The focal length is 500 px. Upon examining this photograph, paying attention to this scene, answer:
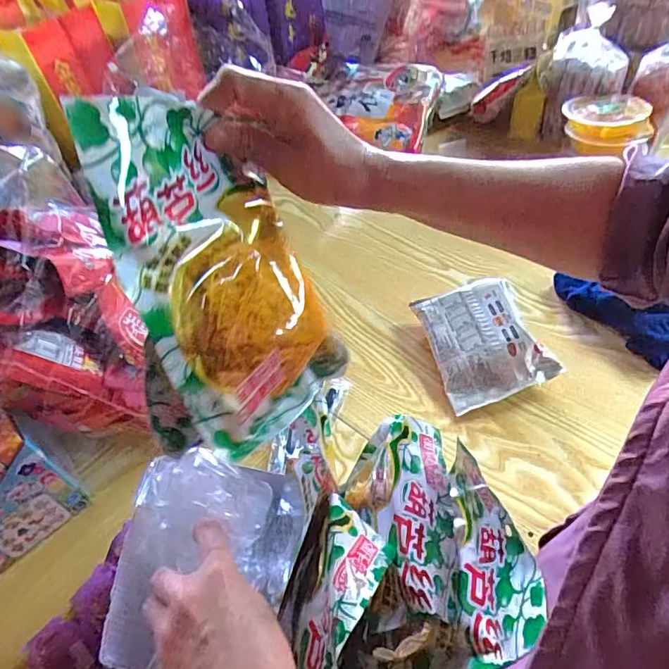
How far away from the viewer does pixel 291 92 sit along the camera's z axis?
31.8cm

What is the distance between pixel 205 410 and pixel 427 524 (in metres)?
0.19

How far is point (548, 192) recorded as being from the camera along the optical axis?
34.1 centimetres

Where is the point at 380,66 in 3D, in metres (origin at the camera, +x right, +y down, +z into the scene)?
(0.109, -0.636, 1.177)

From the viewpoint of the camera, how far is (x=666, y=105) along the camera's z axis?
85.2cm

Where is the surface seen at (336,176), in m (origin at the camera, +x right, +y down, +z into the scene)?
(0.002, -0.109, 0.341)

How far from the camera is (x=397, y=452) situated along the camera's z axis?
41.0 cm

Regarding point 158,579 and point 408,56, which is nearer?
point 158,579

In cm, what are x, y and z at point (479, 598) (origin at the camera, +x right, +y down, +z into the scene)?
(10.7, 19.4, 36.4)

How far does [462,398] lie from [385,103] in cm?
71.4

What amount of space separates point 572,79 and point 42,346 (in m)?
1.00

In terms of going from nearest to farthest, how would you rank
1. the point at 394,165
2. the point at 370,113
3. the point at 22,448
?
the point at 394,165 < the point at 22,448 < the point at 370,113

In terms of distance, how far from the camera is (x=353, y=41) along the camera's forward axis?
117.2 centimetres

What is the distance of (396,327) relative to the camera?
0.73 metres

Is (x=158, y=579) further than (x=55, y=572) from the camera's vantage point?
No

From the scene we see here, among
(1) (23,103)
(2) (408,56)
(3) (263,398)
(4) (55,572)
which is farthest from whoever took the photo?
(2) (408,56)

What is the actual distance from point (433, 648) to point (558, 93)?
98.1 cm

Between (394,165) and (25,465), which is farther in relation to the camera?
(25,465)

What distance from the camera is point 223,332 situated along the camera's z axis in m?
0.31

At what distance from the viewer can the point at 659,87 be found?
860 millimetres

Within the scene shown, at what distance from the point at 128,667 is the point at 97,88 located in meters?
0.91

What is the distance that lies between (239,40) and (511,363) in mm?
815

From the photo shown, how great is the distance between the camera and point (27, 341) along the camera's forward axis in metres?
0.46
